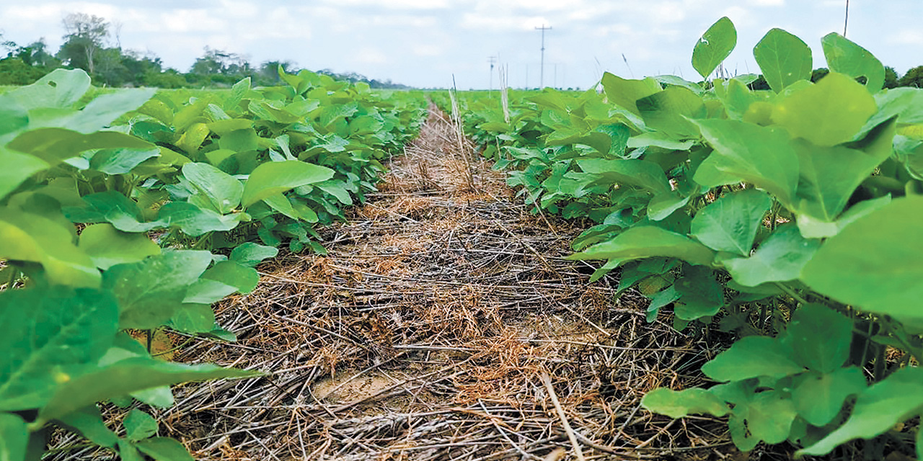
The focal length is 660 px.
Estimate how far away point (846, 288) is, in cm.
25.0
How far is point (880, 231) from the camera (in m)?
0.250
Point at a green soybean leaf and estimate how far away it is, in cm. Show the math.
Location: (127, 382)
Edges: (39, 411), (259, 372)
Size in the image = sqrt((259 - 39)**2 + (411 - 372)**2) = 223 px
True size ~ 9.5 cm
Depth = focal length * true size / size in the image = 660 * 9.5 / 223 = 28.1 cm
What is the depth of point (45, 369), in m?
0.286
